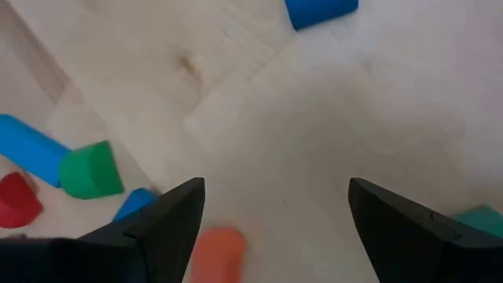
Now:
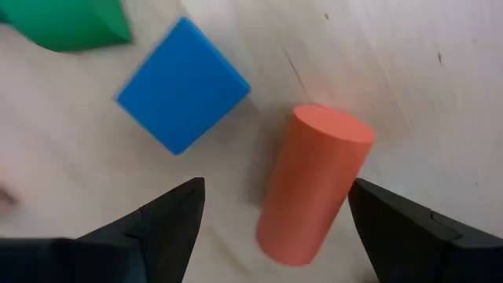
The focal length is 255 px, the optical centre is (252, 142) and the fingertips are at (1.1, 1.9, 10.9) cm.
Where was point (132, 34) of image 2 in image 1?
[123, 187]
